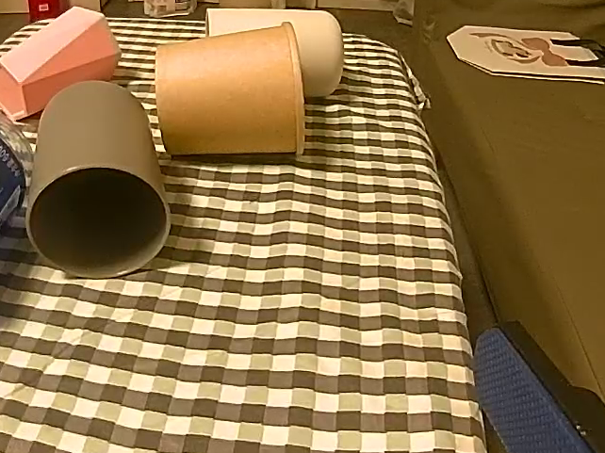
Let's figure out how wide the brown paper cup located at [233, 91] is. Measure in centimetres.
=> 8.7 centimetres.
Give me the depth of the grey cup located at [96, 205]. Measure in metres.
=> 0.326 metres.
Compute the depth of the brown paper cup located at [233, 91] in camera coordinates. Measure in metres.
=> 0.343 metres.
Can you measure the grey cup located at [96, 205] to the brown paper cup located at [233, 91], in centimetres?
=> 10.4 centimetres.
